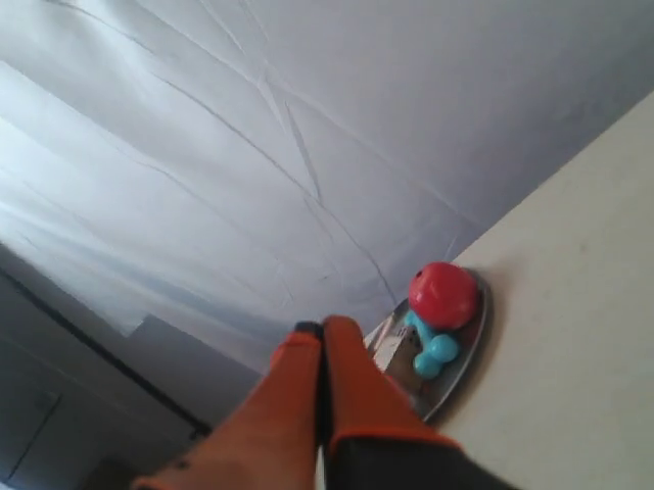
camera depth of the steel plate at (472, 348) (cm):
53
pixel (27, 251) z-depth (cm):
111
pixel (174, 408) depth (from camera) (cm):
115
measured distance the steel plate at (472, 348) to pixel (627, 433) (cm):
20
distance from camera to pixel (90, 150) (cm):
94
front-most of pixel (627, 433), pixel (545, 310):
pixel (627, 433)
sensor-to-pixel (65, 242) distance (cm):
107
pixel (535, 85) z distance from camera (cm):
71
